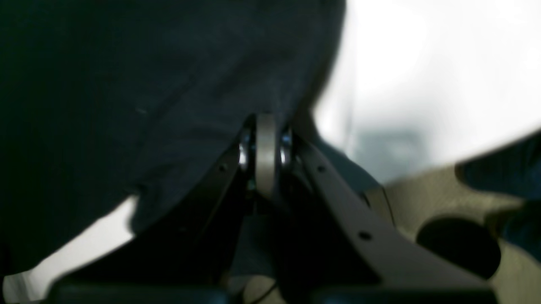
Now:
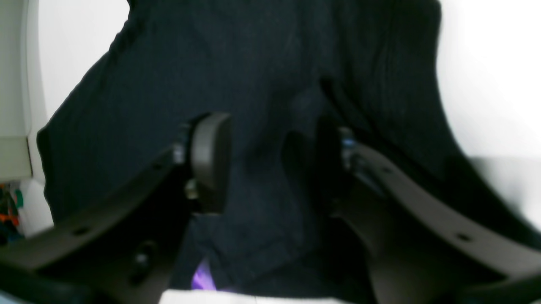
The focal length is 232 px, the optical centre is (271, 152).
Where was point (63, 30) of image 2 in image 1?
out of view
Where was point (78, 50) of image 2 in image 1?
out of view
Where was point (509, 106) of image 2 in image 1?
out of view
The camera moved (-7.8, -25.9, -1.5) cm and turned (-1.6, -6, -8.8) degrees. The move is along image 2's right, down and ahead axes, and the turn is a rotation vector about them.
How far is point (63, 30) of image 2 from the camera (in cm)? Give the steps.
In image 1: out of view, so can't triangulate
Estimated depth ≈ 41.7 cm
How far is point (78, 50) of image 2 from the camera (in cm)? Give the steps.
In image 1: out of view, so can't triangulate
Estimated depth ≈ 38.3 cm
